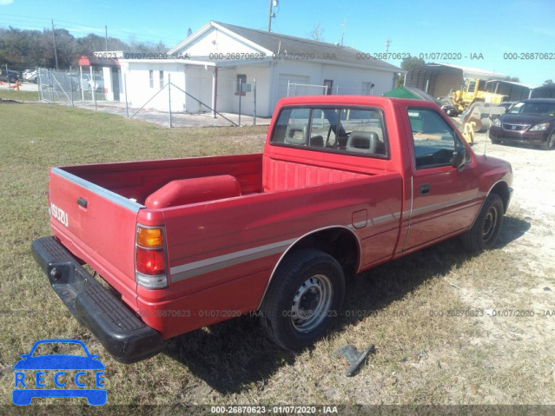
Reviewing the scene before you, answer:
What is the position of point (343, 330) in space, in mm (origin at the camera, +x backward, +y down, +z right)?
(-3335, 1026, 553)

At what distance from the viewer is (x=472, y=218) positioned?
4561 millimetres

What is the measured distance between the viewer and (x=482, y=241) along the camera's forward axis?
193 inches

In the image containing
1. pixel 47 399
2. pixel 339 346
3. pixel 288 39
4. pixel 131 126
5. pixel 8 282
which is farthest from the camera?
pixel 288 39

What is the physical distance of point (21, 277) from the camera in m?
3.84

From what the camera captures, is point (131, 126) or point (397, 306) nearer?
point (397, 306)

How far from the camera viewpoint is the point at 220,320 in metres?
2.48

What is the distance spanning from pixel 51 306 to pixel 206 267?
1.94 metres

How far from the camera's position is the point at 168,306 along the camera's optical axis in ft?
7.23

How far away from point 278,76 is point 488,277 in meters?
18.7

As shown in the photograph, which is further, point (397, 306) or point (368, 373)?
point (397, 306)

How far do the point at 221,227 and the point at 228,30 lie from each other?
2272 cm

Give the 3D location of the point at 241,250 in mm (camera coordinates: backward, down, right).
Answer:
(-2426, 259, -217)

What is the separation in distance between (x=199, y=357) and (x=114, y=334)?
0.96m

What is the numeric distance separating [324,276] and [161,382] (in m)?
1.38

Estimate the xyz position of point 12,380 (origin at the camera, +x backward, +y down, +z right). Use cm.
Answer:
(-264, 115, -176)

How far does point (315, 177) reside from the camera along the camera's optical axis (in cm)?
411

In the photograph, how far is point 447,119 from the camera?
4.08 metres

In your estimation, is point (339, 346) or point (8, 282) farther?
point (8, 282)

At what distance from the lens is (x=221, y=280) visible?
7.84ft

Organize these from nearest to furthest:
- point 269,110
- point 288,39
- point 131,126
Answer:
1. point 131,126
2. point 269,110
3. point 288,39

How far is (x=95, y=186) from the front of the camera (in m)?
2.67

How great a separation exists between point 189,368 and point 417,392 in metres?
1.59
